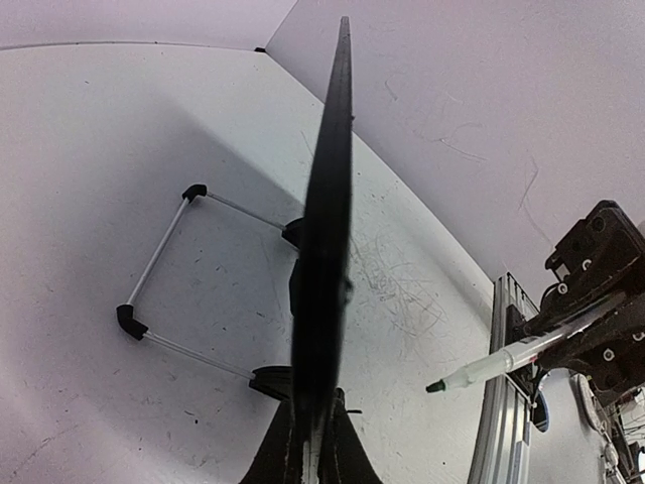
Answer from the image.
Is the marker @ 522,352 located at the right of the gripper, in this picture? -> yes
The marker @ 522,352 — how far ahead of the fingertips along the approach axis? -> That'd be 15 millimetres.
